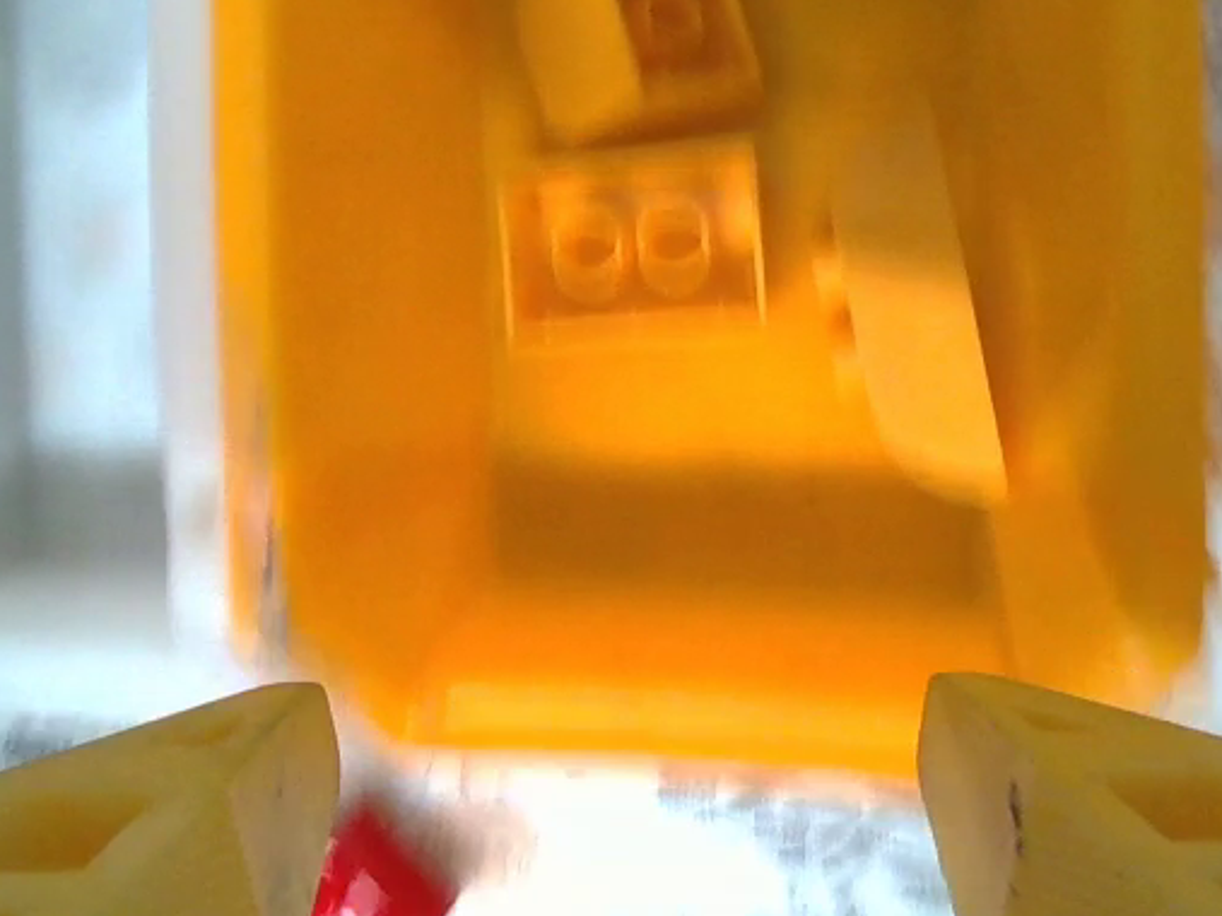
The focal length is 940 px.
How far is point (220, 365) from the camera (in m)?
0.13
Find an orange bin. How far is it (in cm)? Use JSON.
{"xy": [345, 268], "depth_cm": 14.0}
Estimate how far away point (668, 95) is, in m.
0.17
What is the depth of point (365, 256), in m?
0.14
